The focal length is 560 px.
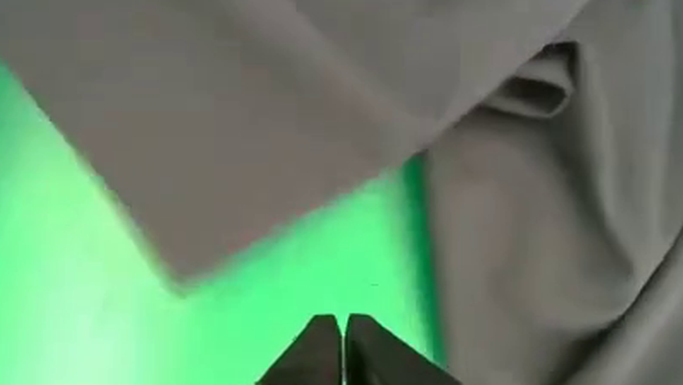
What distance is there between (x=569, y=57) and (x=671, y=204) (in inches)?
3.04

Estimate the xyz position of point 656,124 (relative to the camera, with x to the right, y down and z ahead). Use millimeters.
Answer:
(120, -26, 231)

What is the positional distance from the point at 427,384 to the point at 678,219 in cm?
20.8

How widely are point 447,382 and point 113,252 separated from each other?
177 mm

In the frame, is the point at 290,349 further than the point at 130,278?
No

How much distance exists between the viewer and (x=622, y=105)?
0.736ft

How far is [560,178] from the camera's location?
0.228 m

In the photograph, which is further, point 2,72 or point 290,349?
point 2,72

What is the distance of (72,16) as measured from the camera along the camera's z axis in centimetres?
19.5

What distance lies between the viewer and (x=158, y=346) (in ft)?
0.713

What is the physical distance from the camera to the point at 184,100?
0.199m

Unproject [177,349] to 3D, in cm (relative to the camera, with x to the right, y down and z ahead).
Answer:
(-6.8, 6.5, 21.9)

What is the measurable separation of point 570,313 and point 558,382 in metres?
0.033

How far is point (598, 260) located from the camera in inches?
9.00

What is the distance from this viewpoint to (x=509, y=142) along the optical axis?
0.231 metres

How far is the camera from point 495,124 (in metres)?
0.231

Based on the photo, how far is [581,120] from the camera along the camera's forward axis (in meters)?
0.218

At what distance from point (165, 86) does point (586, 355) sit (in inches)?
8.02

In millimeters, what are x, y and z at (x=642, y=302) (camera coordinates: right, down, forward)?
(123, 46, 240)

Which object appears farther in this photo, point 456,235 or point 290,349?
point 456,235

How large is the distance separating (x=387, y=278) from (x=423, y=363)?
0.159 m
